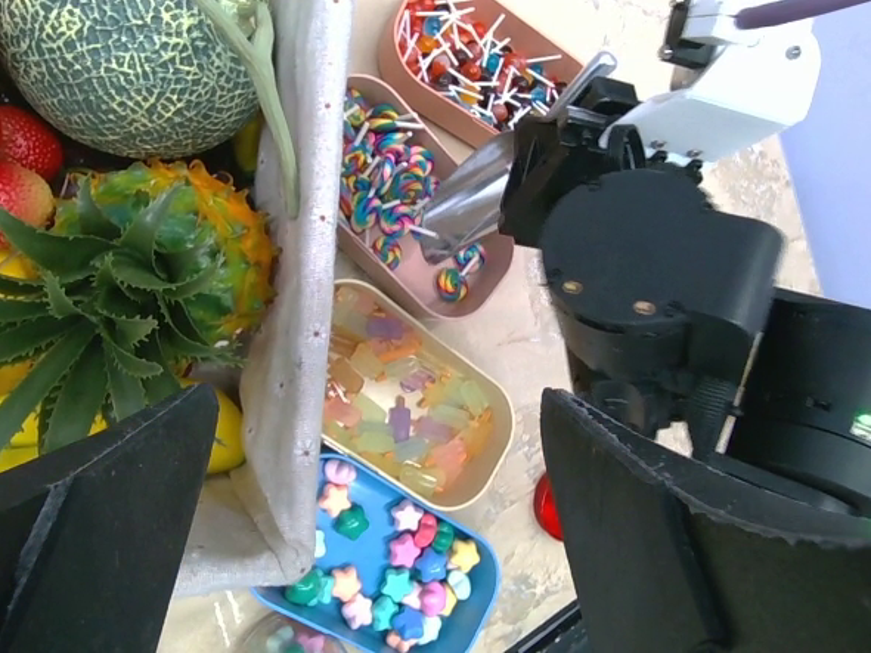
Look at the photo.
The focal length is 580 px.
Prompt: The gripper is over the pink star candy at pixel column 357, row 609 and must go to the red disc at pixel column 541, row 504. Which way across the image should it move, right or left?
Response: right

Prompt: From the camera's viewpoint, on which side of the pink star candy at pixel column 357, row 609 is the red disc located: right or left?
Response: right

